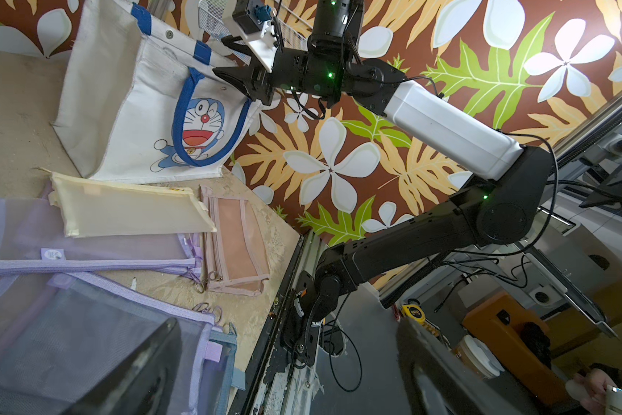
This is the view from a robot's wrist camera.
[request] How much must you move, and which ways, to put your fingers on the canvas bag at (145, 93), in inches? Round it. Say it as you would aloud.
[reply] eight inches to the left, then two inches up, then thirteen inches forward
